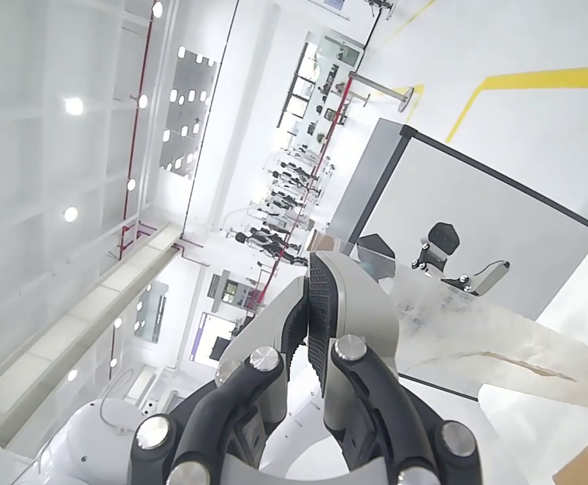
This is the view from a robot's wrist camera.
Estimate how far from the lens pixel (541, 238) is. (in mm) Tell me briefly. Roughly 797 millimeters.
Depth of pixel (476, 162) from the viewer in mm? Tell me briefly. 747 millimeters from the camera.
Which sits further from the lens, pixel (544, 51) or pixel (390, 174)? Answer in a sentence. It's pixel (544, 51).
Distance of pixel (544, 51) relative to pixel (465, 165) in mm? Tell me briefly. Close to 1606 millimeters.
